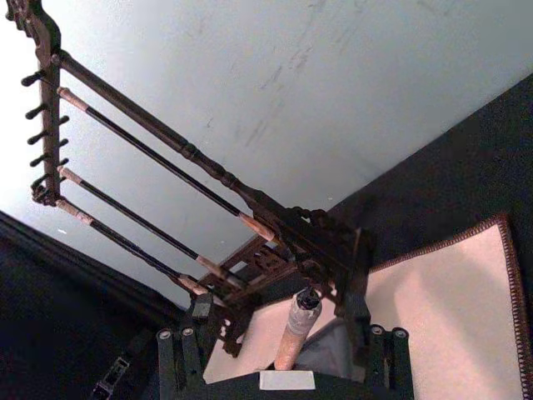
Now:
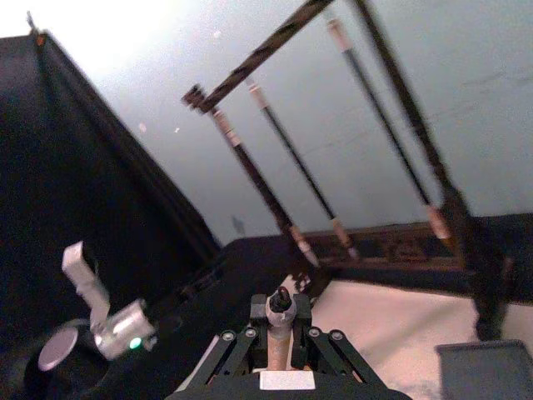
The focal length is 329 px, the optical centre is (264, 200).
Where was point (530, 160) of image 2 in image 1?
[351, 129]
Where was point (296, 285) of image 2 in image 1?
[218, 332]
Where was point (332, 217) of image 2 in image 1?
[196, 256]
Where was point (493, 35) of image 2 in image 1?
[253, 39]
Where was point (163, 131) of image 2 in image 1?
[79, 226]
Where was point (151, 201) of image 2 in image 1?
[99, 297]
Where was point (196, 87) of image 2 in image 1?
[34, 185]
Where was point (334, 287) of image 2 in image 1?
[256, 318]
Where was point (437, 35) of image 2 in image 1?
[216, 56]
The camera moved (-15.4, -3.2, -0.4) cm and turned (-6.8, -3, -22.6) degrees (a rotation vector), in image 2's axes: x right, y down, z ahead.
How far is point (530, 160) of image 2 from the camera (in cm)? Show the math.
Match in image 1: (351, 129)
Lens distortion: small
Corrected for the turn = (351, 129) rotated by (6.8, 3, 22.6) degrees = (401, 131)
Shift in x = 401 − 530 = -129 px
Pixels from centre = 401 − 264 = 137 px
Depth = (focal length × move right − pixels from centre × move ahead) / shift = (329 × (-15.4) − 137 × (-0.4)) / (-129) = (-5066.6 − (-54.8)) / (-129) = -5011.8 / (-129) = 38.9 cm
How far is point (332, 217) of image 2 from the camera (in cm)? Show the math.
Match in image 1: (196, 256)
Lens distortion: small
Corrected for the turn = (196, 256) rotated by (6.8, 3, 22.6) degrees = (205, 191)
Shift in x = 205 − 332 = -127 px
Pixels from centre = 205 − 264 = -59 px
Depth = (focal length × move right − pixels from centre × move ahead) / shift = (329 × (-15.4) − (-59) × (-0.4)) / (-127) = (-5066.6 − 23.6) / (-127) = -5090.2 / (-127) = 40.1 cm
